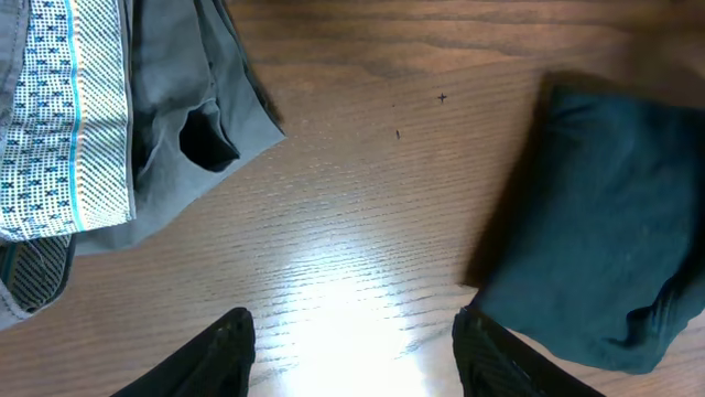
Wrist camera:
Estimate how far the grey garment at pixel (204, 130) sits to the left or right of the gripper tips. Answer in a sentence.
The left/right gap between the gripper fingers and the grey garment at pixel (204, 130) measures 0.081 m to the left.
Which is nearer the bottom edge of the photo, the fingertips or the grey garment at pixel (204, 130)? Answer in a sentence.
The fingertips are closer to the bottom edge than the grey garment at pixel (204, 130).
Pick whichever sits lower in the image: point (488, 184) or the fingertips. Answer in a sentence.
In the image, the fingertips appear lower than point (488, 184).
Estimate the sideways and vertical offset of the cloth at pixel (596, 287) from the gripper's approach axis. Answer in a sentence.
To center the cloth at pixel (596, 287) on the tool axis, the gripper moves 0.163 m to the right and 0.086 m down.
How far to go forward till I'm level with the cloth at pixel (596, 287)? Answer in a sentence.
The approach-axis offset between the TCP and the cloth at pixel (596, 287) is 0.118 m.
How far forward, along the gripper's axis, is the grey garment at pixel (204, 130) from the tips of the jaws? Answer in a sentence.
The along-axis distance from the fingertips to the grey garment at pixel (204, 130) works out to 0.118 m.
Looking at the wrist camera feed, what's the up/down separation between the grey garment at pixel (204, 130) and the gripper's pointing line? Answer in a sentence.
To bring the jaws onto the grey garment at pixel (204, 130) vertically in the wrist view, the gripper should travel 0.020 m up.
